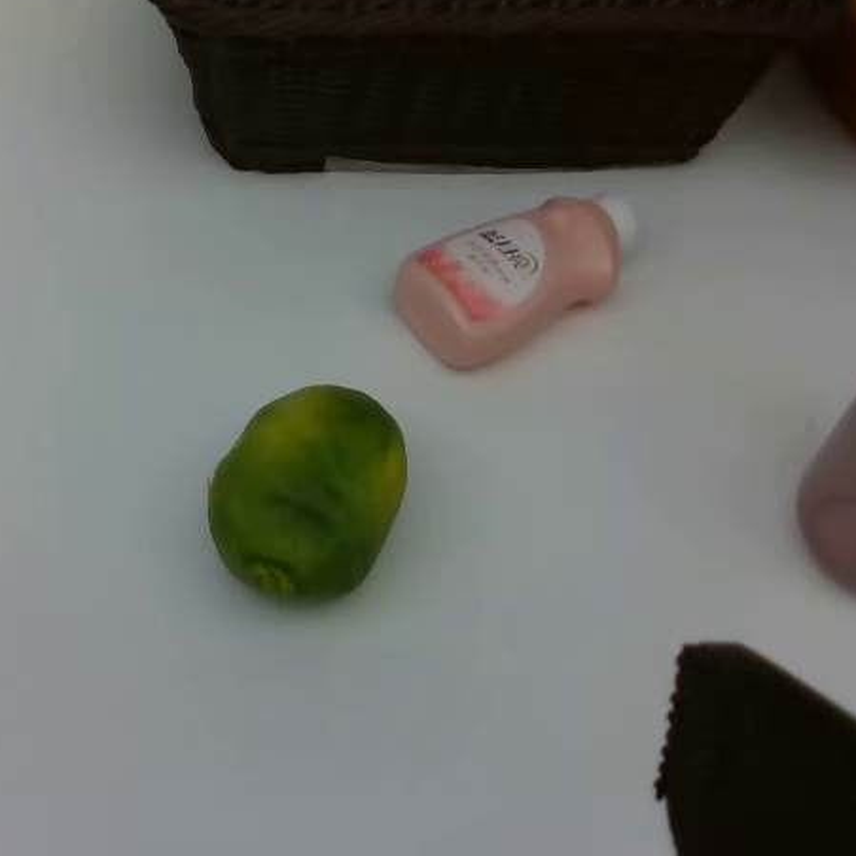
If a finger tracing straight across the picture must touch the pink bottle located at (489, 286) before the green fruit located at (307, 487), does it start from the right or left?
Right.

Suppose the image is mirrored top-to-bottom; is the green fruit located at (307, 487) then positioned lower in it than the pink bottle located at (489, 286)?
No.

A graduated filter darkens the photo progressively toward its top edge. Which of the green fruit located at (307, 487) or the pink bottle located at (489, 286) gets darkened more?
The pink bottle.

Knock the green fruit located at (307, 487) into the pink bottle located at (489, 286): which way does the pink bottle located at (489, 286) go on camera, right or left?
Right.

